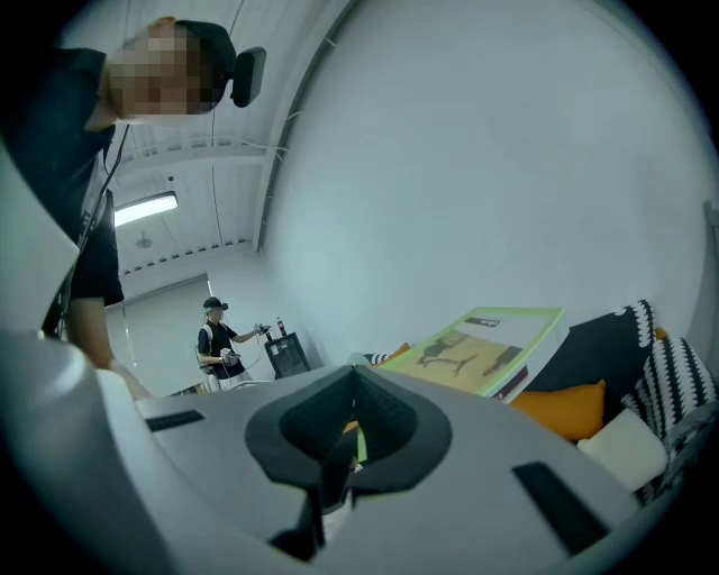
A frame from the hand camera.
- spatial distance the spot at pixel <407, 329> to the spot at pixel <401, 233> (metres): 0.509
- 3D dist the spot at pixel <307, 208> to the spot at pixel <447, 396> (metres): 1.590
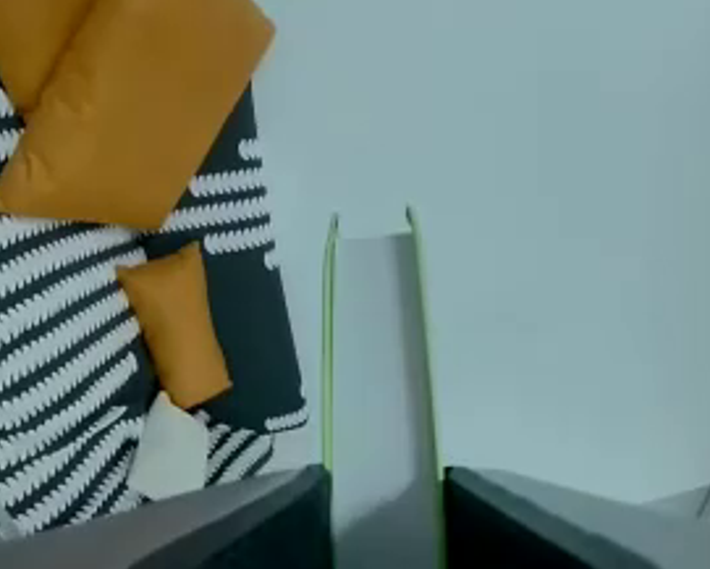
- spatial distance the spot at pixel <35, 121> to the spot at pixel <491, 318> (metres): 0.994
- 3D dist the spot at pixel <470, 384> to the spot at pixel <182, 242> (metres): 0.811
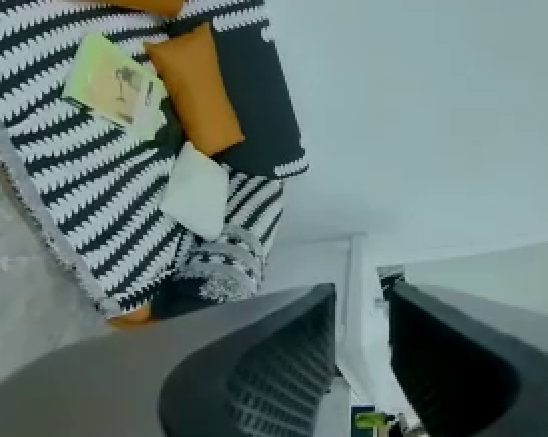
- spatial distance the spot at pixel <398, 55> to the spot at pixel <526, 229> (metres): 1.078
- 3D dist the spot at pixel <324, 157> to the spot at pixel <306, 119> (metres): 0.171
